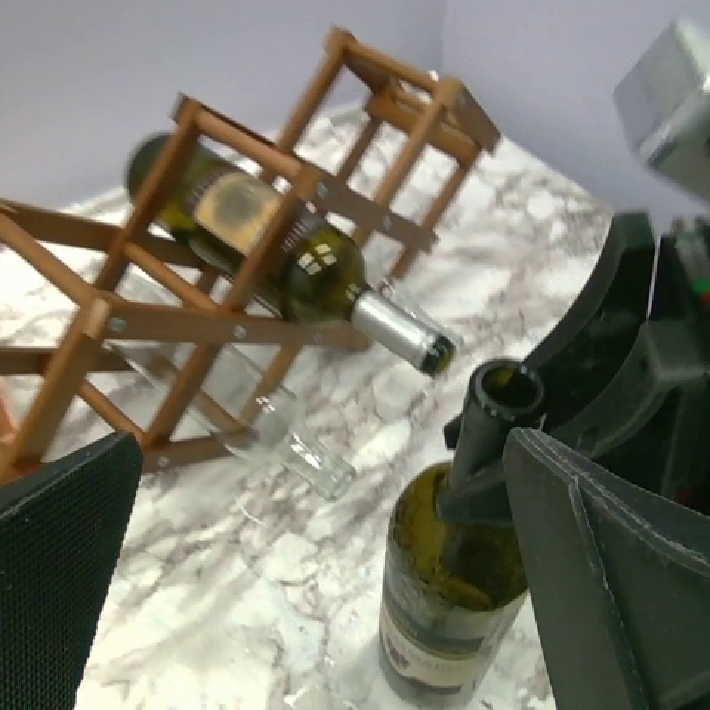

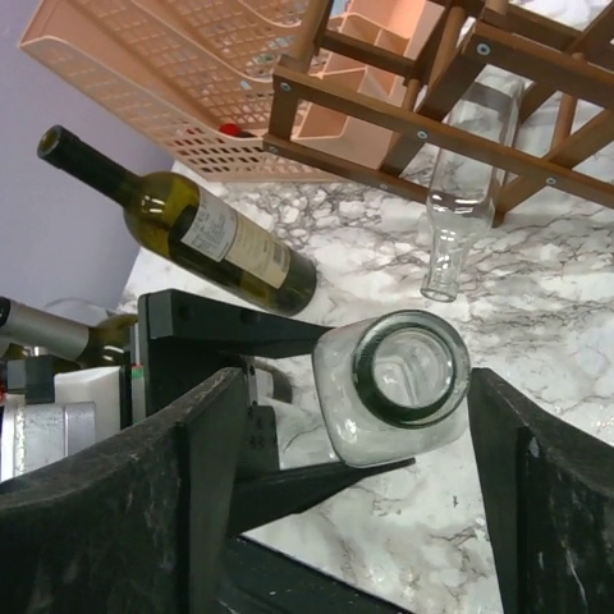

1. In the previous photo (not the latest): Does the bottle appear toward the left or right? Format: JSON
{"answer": "left"}
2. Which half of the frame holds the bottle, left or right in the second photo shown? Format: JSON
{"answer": "left"}
